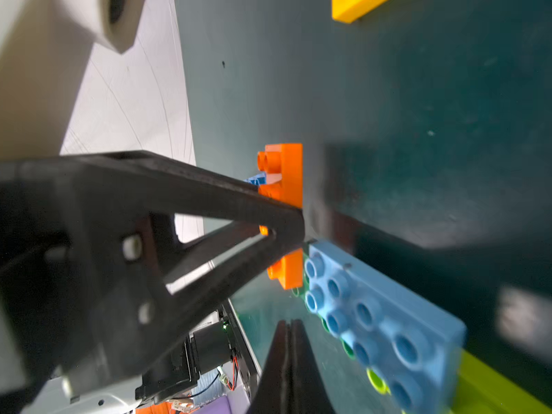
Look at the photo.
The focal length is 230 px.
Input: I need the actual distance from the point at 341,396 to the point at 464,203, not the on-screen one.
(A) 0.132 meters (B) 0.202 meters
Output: A
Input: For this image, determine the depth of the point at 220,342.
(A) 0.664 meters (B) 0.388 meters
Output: B
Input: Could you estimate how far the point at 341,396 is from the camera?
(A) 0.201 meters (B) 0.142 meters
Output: B
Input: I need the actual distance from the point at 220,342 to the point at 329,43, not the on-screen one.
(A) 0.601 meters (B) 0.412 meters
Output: B
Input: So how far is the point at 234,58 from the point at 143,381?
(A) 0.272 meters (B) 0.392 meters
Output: B
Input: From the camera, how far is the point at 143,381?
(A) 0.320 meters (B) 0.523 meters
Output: A
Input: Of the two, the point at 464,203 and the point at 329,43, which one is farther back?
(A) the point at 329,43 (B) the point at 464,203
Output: A
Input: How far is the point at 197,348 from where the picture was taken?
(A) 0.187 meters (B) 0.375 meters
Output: B
